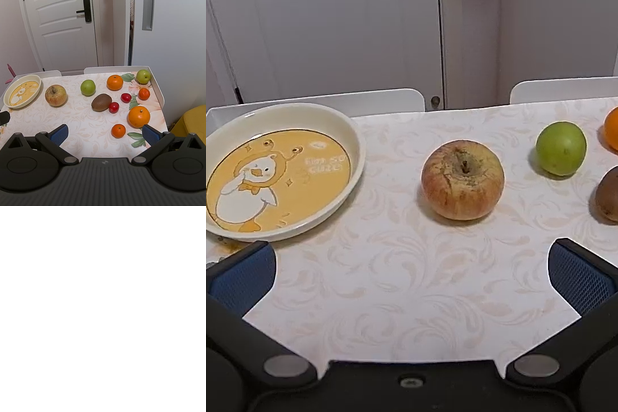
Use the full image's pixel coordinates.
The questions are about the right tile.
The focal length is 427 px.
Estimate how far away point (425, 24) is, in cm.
135.6
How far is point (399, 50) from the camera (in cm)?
141.5
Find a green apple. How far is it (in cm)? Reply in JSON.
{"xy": [561, 147], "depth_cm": 39.4}
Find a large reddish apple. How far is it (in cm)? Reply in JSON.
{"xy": [462, 180], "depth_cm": 35.3}
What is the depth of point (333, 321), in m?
0.316
